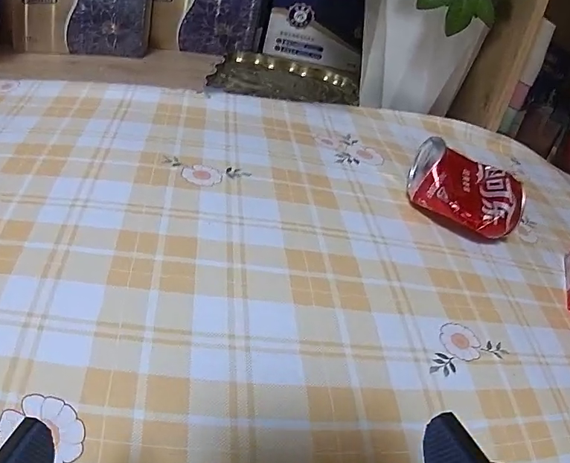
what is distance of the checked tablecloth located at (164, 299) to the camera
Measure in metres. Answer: 0.238
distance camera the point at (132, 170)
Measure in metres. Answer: 0.330
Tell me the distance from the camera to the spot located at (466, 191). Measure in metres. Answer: 0.370
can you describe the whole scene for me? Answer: a table covered in a yellow and white checked, flowery cloth fills most of the view, with a red can tipped over on the right and a bit of something red and white at the right edge. along the back there's a brassy metal tray-like object, some dark boxes or packages, and a white pot-like container with green leaves above it. two dark gripper tips poke in at the bottom corners.
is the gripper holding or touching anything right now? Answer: no, the gripper doesn't appear to be holding anything.
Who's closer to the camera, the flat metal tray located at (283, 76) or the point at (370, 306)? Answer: point at (370, 306)
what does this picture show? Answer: a red can lies on its side on a yellow and white checked tablecloth with flowers on it, with a few objects along the back.
